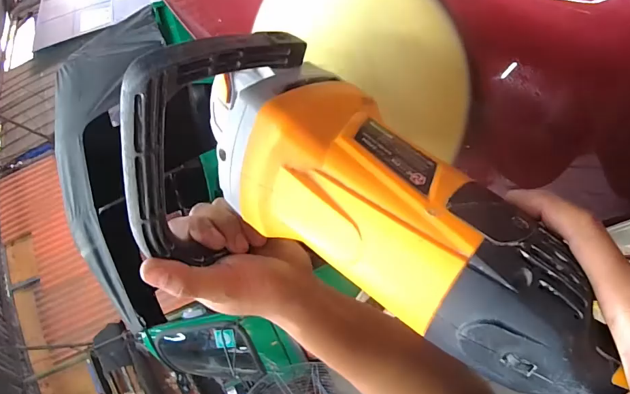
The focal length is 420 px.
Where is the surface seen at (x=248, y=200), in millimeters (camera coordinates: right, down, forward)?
(-38, 2, 238)

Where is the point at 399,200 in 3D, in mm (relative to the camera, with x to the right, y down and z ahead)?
(38, 2, 187)

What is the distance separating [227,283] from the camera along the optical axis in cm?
27.8

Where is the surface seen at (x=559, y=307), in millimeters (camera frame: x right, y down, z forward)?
(101, 49, 153)

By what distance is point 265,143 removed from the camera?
216mm

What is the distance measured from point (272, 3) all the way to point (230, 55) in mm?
180

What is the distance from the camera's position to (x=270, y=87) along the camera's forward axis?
22.5 cm

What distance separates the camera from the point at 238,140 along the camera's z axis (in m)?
0.229

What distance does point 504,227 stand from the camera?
173 millimetres

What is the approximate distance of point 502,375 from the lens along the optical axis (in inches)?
6.61

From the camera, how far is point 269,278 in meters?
0.299

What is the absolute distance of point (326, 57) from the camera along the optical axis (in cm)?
32.1

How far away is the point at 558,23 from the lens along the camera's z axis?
0.291 metres
